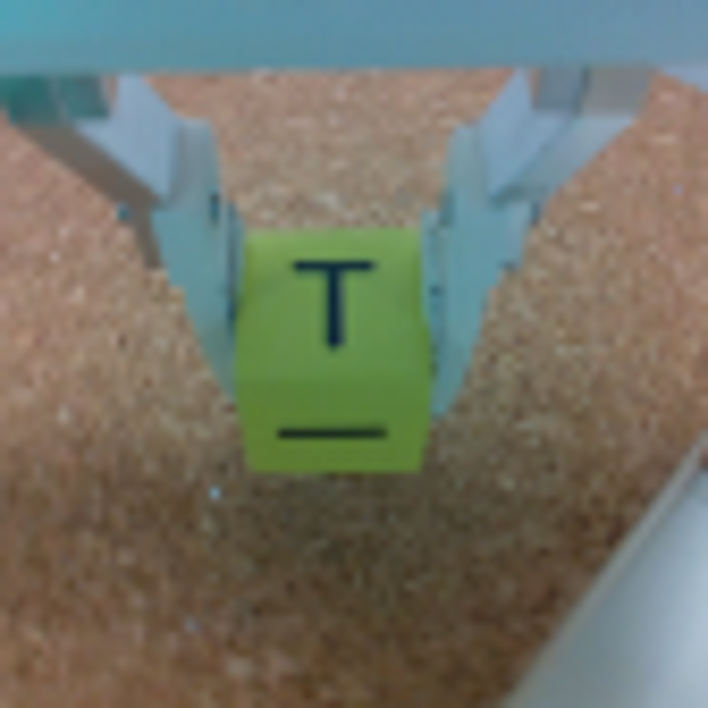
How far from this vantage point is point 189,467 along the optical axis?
0.215 metres

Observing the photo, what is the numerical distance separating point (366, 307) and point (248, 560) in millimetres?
68

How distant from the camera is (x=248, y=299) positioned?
0.172m

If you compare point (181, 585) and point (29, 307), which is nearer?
point (181, 585)

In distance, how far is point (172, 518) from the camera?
0.207m

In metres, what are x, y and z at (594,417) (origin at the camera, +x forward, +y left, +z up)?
(0.226, -0.059, -0.016)

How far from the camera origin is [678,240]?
267mm

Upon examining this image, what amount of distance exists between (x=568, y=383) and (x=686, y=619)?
0.209 feet

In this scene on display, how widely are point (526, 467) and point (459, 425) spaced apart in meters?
0.020

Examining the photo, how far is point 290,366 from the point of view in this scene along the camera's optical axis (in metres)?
0.166

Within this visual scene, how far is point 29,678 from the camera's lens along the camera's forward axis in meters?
0.183

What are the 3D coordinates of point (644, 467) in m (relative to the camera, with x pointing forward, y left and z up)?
(0.217, -0.069, -0.027)

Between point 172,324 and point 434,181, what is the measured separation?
0.316 feet

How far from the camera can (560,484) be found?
21.4cm

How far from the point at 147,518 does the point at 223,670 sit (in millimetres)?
41

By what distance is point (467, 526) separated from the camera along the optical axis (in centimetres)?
20.6

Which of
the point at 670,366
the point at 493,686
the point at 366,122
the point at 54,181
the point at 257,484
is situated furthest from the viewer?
the point at 366,122

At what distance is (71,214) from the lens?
270 millimetres

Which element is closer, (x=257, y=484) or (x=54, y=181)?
(x=257, y=484)

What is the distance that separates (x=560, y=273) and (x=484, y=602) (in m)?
0.105

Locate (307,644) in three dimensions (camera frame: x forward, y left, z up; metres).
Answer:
(0.188, 0.012, -0.061)

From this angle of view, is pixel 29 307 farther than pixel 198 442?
Yes

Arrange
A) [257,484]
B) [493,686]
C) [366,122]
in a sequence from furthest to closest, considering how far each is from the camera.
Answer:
[366,122]
[257,484]
[493,686]
